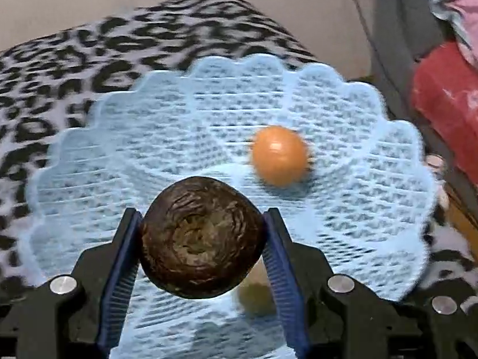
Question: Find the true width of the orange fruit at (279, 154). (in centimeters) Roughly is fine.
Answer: 4 cm

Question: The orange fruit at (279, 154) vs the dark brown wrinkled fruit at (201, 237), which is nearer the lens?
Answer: The dark brown wrinkled fruit

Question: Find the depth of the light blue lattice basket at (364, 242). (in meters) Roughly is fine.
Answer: 0.16 m

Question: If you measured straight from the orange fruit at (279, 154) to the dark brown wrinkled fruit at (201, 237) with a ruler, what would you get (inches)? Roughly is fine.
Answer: 5 in

